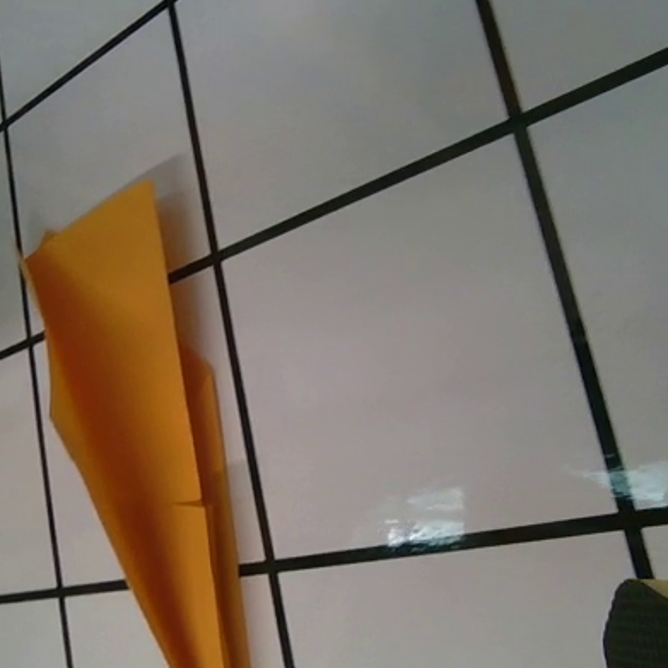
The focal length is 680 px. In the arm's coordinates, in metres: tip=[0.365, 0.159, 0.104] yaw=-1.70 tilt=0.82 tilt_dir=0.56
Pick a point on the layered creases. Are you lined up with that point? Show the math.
Layered creases: at (149, 468)
Going straight down, the gripper lands at: (492, 546)
Gap right in the picture ≈ -0.112 m
Gap up in the picture ≈ 0.021 m
Picture right, in the arm's axes = (cos(yaw), sin(yaw)) = (cos(-1.70), sin(-1.70)) = (-0.129, -0.992)
Picture up, in the arm's axes = (-sin(yaw), cos(yaw)) = (0.992, -0.129)
Move = gap right * picture right + gap up * picture up = -0.112 * (-0.129, -0.992) + 0.021 * (0.992, -0.129) = (0.035, 0.108) m
Goal = tip + move = (0.365, 0.159) + (0.035, 0.108) = (0.400, 0.267) m
Length of the move = sqrt(0.035^2 + 0.108^2) = 0.114 m
Lined up (within 0.02 m)? 0.114 >= 0.02, so no
